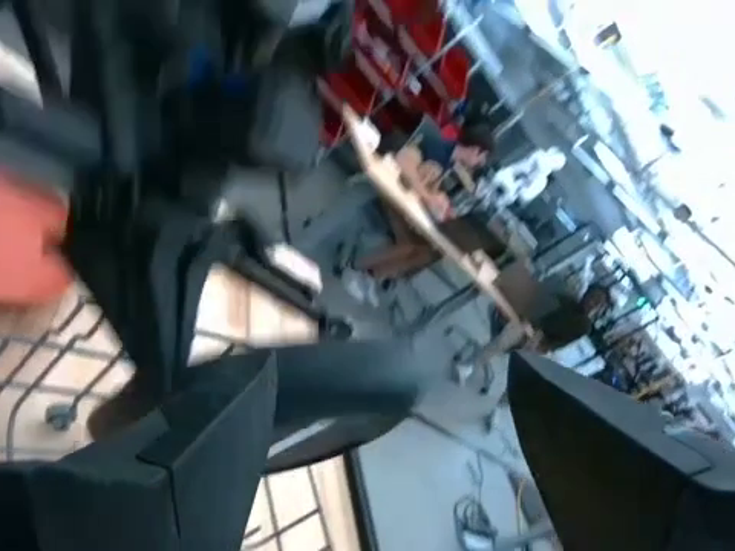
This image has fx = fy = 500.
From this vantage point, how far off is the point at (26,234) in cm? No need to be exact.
53 cm
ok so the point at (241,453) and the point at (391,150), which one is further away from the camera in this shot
the point at (391,150)
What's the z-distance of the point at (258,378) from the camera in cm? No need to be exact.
9 cm
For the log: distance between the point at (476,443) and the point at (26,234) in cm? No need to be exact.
331 cm
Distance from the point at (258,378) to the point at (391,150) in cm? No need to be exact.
263 cm
